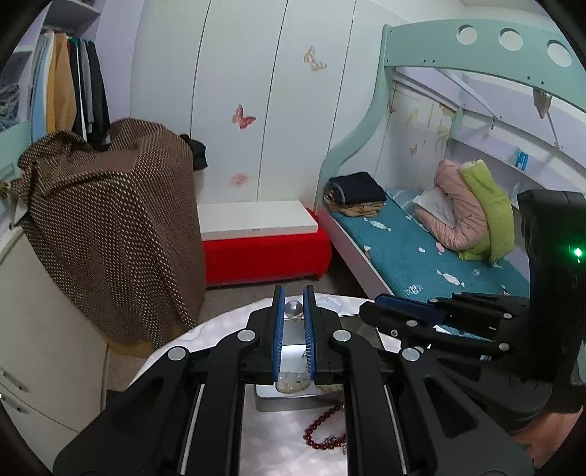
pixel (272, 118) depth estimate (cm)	108
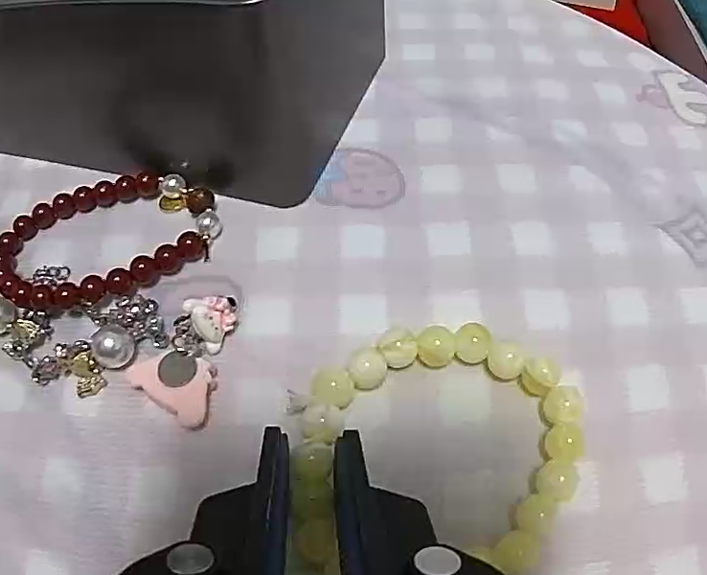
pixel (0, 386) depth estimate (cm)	14
